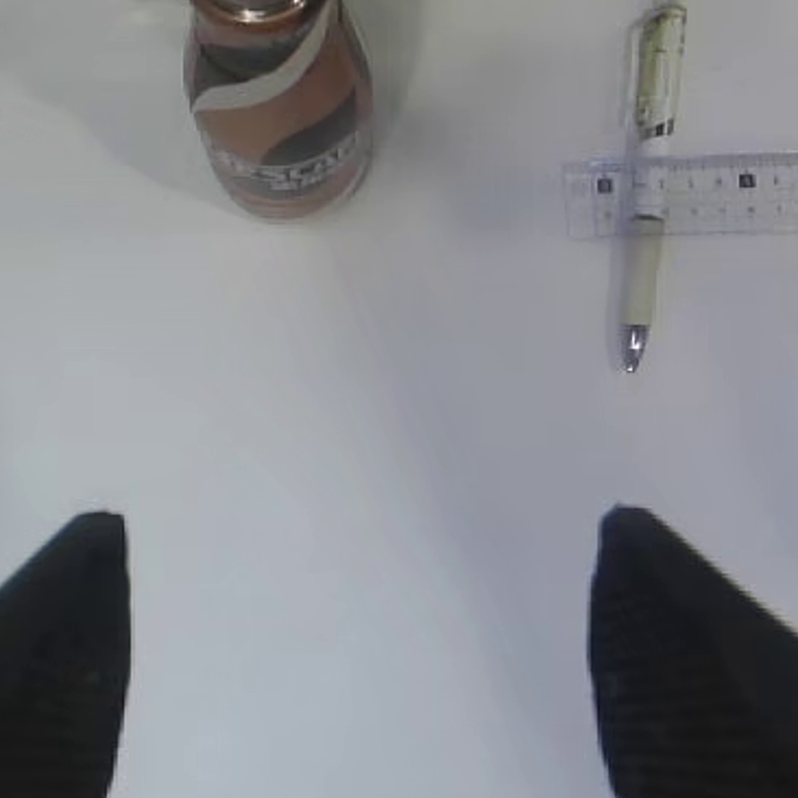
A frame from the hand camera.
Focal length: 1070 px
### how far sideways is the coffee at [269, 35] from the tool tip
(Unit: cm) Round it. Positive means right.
-2

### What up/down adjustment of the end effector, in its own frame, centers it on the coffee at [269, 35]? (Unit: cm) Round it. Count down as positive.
-4

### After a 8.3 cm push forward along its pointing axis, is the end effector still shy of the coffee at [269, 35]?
Yep

